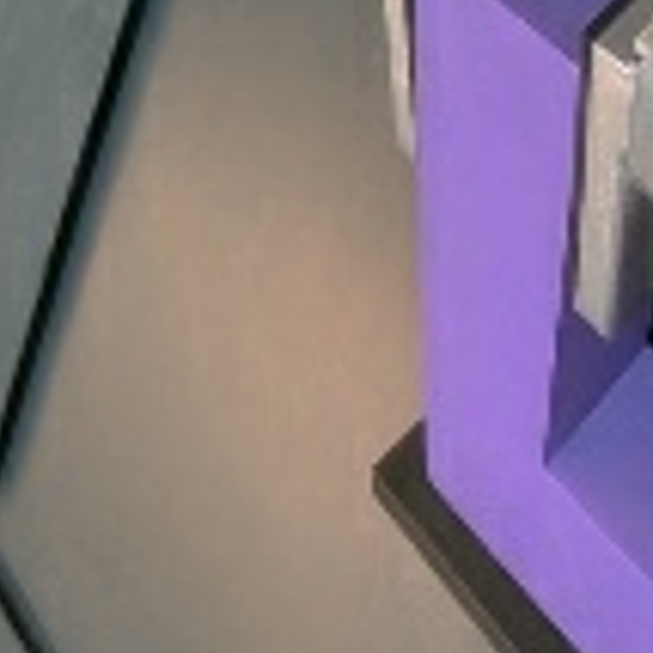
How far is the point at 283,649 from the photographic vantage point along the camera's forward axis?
0.274 meters

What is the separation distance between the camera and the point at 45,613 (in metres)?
0.346

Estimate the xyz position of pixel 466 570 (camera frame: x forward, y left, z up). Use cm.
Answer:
(19.2, -2.9, -3.8)

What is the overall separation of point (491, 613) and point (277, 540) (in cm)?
10.0

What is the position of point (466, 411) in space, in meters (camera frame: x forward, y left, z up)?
(0.175, -0.026, -0.012)

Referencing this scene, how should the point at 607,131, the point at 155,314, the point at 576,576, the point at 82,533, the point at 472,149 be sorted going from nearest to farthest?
the point at 607,131
the point at 472,149
the point at 576,576
the point at 155,314
the point at 82,533

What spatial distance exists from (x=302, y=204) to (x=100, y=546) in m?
0.119

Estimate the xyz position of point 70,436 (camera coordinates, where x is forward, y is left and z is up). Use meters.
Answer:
(0.335, 0.084, -0.028)

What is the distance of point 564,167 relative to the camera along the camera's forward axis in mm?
123

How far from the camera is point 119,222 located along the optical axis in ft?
1.043

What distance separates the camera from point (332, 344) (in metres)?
0.262

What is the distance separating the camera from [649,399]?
16.7cm

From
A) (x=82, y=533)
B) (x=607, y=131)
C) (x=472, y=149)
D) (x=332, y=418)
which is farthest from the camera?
(x=82, y=533)

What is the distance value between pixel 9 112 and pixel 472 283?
0.663 ft

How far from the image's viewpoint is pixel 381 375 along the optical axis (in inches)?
9.89

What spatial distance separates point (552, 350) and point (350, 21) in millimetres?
132

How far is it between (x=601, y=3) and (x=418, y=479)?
0.104m

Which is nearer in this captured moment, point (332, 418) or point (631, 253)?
point (631, 253)

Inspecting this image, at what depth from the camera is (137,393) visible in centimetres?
31.3

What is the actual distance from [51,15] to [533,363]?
0.668ft

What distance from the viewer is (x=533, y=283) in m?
0.141

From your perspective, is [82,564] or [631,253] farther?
[82,564]
